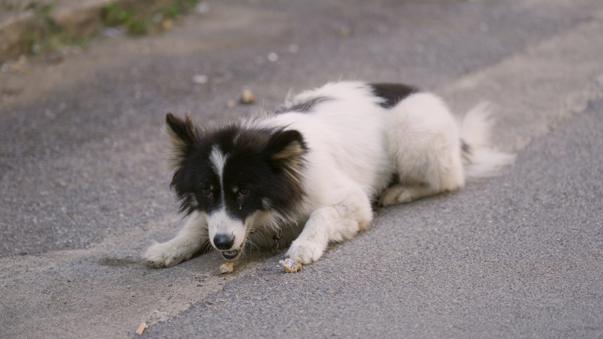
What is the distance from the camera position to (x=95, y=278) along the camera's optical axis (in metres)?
4.01

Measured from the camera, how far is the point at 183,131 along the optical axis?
4.12m

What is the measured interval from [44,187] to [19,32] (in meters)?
3.81

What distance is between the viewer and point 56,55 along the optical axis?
27.9 feet

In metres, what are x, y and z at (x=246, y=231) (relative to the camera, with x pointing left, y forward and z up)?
(0.40, 4.08, -0.45)

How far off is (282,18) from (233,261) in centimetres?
729

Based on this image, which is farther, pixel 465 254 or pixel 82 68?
pixel 82 68

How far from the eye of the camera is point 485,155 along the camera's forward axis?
575cm

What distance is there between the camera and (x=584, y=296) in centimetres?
338

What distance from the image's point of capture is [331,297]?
356 cm

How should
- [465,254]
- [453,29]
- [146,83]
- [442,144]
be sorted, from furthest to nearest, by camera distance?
[453,29] → [146,83] → [442,144] → [465,254]

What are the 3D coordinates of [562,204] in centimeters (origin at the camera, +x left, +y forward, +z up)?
(-215, 466, -29)

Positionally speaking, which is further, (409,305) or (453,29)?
(453,29)

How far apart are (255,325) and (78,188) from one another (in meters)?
3.04

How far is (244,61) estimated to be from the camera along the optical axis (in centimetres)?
875

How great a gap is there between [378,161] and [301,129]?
0.87 meters

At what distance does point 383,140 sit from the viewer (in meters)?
5.12

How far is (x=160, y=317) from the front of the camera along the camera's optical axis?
346 cm

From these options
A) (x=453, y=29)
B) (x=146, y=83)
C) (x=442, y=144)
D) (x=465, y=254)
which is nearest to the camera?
(x=465, y=254)

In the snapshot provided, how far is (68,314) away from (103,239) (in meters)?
1.23

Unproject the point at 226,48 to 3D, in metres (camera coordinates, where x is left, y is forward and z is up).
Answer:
(1.23, 9.19, 1.97)

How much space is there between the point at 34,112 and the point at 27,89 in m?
0.71

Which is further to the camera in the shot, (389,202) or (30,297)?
(389,202)
